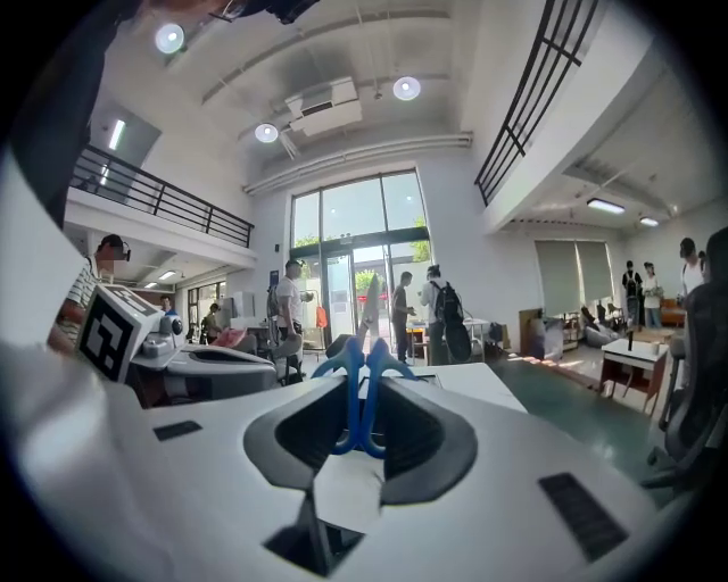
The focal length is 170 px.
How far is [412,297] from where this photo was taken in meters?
3.592

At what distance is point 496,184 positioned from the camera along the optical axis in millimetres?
2492

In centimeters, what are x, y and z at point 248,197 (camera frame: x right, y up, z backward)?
(-344.2, 278.0, -409.5)

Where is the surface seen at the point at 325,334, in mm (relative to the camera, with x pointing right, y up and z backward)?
(-935, -1016, -3907)

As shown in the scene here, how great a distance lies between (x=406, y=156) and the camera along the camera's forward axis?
360.0 cm

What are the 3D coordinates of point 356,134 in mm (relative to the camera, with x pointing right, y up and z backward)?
(-237, 4095, -3546)

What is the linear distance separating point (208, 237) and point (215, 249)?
1.066 feet

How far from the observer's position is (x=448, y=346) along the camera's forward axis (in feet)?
6.199

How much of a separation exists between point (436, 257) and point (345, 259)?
2038 mm

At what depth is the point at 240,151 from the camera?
11.281 feet

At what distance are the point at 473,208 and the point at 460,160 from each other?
1366 mm

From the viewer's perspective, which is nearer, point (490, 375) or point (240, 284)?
point (490, 375)

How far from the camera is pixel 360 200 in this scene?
159.01 inches

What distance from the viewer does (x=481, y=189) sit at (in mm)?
3022

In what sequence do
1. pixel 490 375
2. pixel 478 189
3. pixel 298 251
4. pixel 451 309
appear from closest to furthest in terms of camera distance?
pixel 490 375
pixel 451 309
pixel 478 189
pixel 298 251

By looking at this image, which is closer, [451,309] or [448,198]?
[451,309]

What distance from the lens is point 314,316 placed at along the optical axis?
3974 millimetres

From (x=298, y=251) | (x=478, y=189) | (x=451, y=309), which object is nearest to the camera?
(x=451, y=309)

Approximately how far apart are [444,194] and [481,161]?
3.806 feet

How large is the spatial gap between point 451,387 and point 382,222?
3839 millimetres

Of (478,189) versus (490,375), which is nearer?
(490,375)

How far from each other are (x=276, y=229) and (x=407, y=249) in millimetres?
3425

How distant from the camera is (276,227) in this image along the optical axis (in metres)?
4.154
